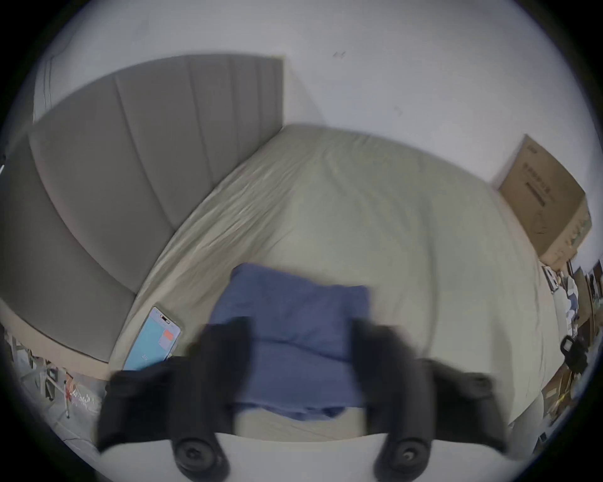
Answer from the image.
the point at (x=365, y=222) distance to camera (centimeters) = 36.8
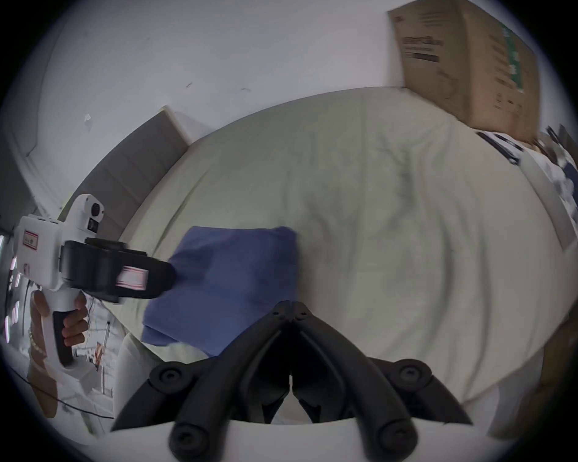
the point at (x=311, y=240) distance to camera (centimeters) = 24.0
